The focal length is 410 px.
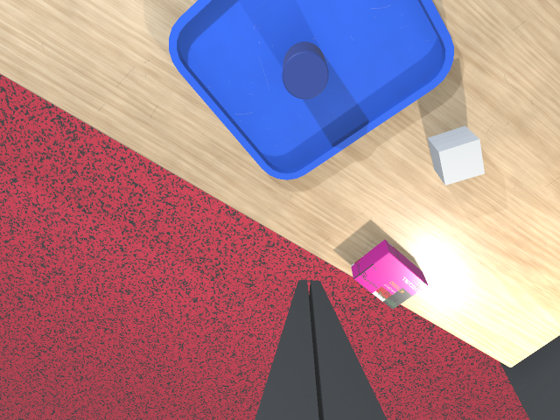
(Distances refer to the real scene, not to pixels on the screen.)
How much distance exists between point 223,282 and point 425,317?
1112mm

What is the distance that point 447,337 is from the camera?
5.567ft

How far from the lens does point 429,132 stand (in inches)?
16.89

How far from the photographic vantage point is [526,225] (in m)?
0.48

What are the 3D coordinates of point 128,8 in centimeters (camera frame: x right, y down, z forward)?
(-14.1, -18.7, 37.8)

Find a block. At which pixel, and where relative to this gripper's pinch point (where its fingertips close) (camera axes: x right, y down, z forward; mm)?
[456, 155], offset (165, -78, 280)

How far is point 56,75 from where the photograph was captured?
0.41 meters

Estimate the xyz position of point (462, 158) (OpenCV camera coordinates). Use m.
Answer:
(0.180, -0.050, 0.401)

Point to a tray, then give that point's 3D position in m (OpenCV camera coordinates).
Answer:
[357,52], at (0.074, -0.150, 0.388)

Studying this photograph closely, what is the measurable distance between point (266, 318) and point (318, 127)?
4.467 ft

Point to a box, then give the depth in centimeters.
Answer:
(388,275), 49.3 centimeters

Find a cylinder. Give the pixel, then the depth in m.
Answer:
(304, 71), 0.345 m

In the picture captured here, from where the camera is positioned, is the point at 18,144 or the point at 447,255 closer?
the point at 447,255

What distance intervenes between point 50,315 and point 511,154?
1819 mm

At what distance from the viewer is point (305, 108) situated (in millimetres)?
417

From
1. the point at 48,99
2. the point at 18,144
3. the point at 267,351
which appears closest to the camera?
the point at 48,99

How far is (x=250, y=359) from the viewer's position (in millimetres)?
1802

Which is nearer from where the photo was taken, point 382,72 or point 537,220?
point 382,72

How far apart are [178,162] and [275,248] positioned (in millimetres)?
1062

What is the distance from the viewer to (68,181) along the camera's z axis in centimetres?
137.9

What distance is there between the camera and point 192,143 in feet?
1.45
